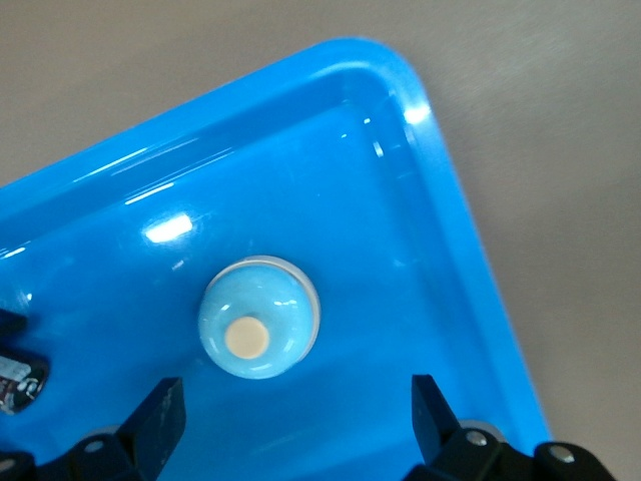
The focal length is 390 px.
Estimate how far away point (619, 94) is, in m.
0.20
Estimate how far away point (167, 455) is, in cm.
13.3
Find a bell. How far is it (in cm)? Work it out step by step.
Location: (257, 317)
Edges: (258, 258), (258, 379)
Span in the image = 379 - 258 = 121 px
True span ≈ 6.2 cm
Distance from the camera = focal length · true span / span in the image = 390 · 6.2 / 121 = 20.0 cm
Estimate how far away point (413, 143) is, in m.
0.18
